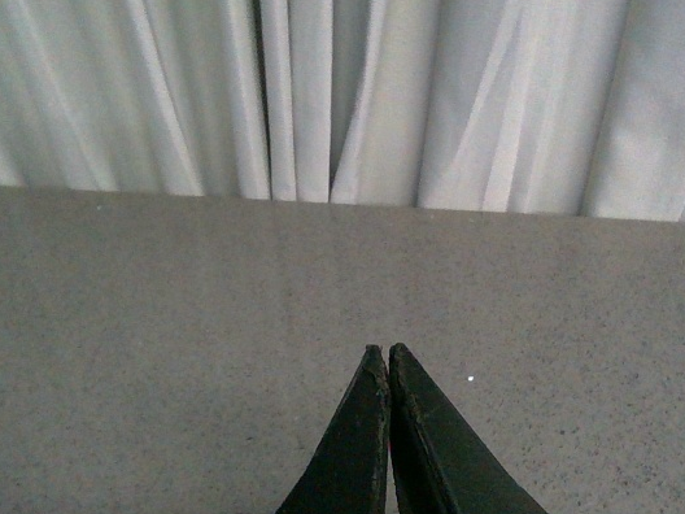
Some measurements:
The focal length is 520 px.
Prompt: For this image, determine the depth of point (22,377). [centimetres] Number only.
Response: 41.5

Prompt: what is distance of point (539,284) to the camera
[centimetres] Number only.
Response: 48.9

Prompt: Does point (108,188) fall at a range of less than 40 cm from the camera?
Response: no

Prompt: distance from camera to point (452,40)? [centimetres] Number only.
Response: 47.5

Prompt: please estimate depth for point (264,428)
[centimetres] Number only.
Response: 37.0

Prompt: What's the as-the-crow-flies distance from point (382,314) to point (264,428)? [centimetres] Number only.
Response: 14.9

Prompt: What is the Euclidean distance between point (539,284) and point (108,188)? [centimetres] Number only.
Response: 55.1

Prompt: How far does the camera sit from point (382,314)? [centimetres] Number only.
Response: 46.4

